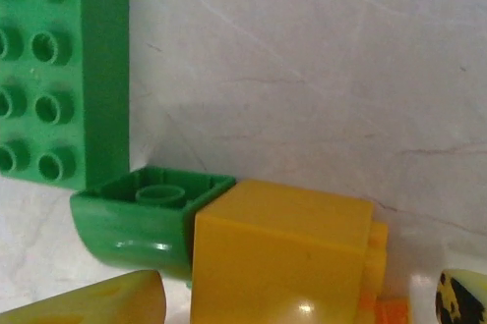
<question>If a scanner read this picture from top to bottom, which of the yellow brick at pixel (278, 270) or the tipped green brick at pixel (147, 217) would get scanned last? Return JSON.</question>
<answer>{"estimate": "the yellow brick"}</answer>
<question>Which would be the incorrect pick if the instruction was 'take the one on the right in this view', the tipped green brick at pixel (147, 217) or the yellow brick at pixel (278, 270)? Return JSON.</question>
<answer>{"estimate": "the tipped green brick"}</answer>
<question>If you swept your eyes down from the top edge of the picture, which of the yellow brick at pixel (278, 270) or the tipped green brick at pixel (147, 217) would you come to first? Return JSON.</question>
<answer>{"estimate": "the tipped green brick"}</answer>
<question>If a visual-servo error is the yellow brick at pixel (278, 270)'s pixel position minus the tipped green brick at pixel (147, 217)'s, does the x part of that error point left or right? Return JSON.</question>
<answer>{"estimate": "right"}</answer>
